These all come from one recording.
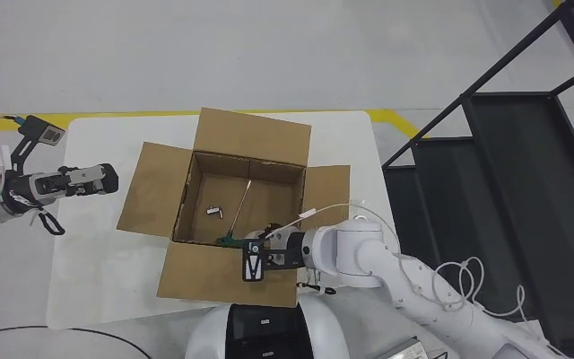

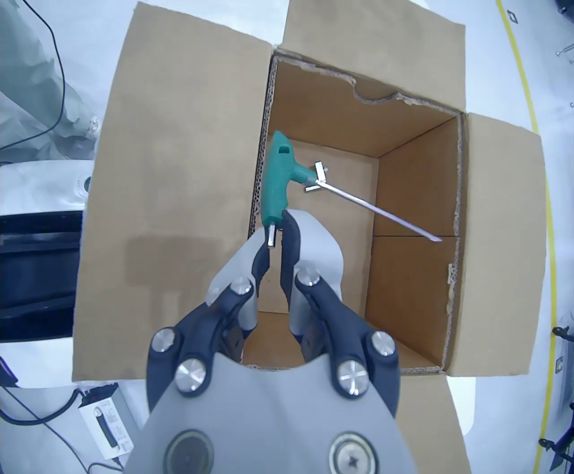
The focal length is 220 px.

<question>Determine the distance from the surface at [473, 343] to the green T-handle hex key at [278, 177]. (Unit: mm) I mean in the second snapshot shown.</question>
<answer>About 286 mm, straight-line.</answer>
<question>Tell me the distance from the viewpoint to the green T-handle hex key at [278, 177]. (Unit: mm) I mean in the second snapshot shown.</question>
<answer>132 mm from the camera.</answer>
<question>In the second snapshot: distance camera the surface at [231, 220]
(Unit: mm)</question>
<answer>Maybe 179 mm.</answer>
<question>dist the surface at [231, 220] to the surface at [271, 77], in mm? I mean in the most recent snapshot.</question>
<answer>About 143 mm, straight-line.</answer>
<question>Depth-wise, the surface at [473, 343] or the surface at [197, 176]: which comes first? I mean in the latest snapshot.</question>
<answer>The surface at [197, 176] sits closer.</answer>
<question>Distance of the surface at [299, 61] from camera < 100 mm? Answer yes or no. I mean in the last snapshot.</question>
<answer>no</answer>
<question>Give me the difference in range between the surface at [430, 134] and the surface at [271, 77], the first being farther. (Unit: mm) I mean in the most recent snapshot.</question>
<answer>The gap is 73 mm.</answer>
